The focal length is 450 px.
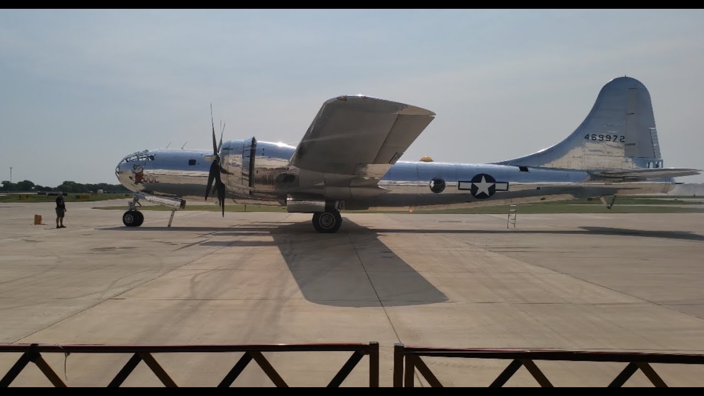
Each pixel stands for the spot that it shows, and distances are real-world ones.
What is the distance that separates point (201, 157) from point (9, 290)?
12.7 m

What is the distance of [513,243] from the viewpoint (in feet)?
53.7

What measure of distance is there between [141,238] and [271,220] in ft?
35.2

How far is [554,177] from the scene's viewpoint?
20.9m

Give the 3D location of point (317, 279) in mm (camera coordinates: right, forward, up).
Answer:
(-726, 9477, -1725)

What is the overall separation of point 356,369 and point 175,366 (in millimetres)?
1921

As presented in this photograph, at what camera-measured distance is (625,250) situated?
47.8 feet

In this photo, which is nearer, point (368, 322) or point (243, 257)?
point (368, 322)

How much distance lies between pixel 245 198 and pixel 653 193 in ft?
61.0

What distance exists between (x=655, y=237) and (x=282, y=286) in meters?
16.9

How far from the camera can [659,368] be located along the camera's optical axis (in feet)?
15.9

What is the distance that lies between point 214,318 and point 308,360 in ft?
6.99

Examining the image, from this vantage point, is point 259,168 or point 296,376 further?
point 259,168

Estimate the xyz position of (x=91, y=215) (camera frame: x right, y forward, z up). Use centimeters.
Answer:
(-1685, 2897, -115)

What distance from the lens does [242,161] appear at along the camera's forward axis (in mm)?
17812

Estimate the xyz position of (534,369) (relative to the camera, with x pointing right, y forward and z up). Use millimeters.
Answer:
(1249, 3064, -1170)

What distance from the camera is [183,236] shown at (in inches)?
672

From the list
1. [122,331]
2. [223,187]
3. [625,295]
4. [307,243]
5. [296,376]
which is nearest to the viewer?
[296,376]

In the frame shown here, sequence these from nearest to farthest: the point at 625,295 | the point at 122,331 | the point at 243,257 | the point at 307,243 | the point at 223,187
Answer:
the point at 122,331
the point at 625,295
the point at 243,257
the point at 307,243
the point at 223,187

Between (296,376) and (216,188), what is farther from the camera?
(216,188)

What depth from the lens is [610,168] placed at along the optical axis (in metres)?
21.4

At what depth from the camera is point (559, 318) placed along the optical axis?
6766mm

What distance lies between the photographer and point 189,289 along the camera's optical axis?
824cm
